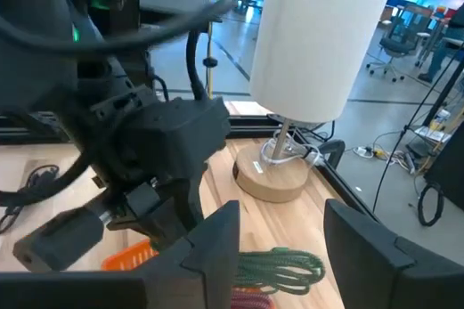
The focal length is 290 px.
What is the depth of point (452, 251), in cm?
180.9
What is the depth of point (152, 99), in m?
0.217
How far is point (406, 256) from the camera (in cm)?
6.4
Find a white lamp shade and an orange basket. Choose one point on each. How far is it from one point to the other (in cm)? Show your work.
White lamp shade: at (315, 31), depth ≈ 35.1 cm
Orange basket: at (139, 253), depth ≈ 34.2 cm
Offset in the image plane ≈ 34.1 cm
Depth offset = 35.1 - 34.2 = 0.9 cm
Straight-line distance = √(offset in the image plane² + depth offset²) = √(34.1² + 0.9²) = 34.1 cm
